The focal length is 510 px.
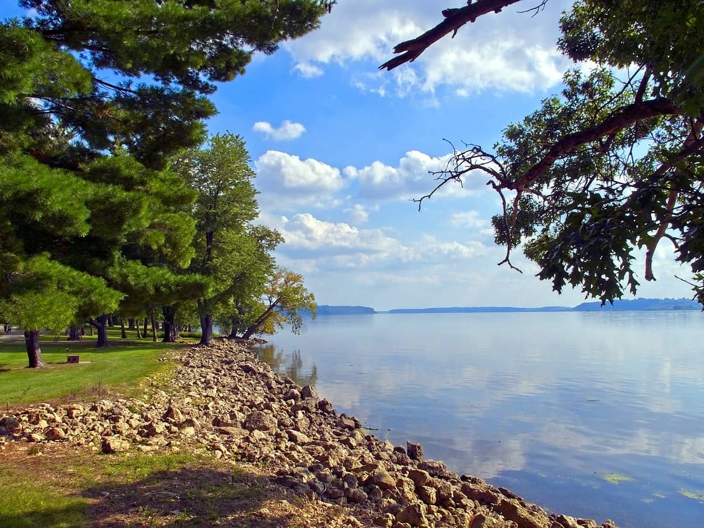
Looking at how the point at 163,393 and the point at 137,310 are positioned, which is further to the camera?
the point at 163,393

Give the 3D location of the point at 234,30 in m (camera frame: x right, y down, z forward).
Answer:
(-1.88, -3.74, 8.21)

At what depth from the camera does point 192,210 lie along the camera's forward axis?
3027 cm

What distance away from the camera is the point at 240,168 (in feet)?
110

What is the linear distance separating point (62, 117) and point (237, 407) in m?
7.75

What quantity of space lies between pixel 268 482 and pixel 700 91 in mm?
5995

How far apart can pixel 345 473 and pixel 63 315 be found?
4.59 meters

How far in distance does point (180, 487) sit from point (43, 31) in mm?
6714

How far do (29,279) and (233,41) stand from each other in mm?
5000

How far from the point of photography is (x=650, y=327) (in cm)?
7940

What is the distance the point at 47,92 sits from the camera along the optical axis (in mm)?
7734

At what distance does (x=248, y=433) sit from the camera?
9366 millimetres

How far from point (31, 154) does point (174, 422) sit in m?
5.25

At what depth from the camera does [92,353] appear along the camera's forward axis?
2510 centimetres

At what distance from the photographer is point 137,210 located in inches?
326

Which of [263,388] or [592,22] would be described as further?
[263,388]

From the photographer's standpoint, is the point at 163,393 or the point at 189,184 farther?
the point at 189,184

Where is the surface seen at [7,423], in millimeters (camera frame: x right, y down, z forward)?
(-5524, 2569, 8252)

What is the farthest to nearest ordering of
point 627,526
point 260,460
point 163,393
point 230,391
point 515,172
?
point 230,391 > point 163,393 > point 627,526 > point 260,460 > point 515,172

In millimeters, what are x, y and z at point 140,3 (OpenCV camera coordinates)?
(-3185, -3929, 7729)

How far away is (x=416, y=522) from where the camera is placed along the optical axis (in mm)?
5823

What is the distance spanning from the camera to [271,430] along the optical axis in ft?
33.3

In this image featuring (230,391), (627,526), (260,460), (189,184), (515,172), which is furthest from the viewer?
(189,184)
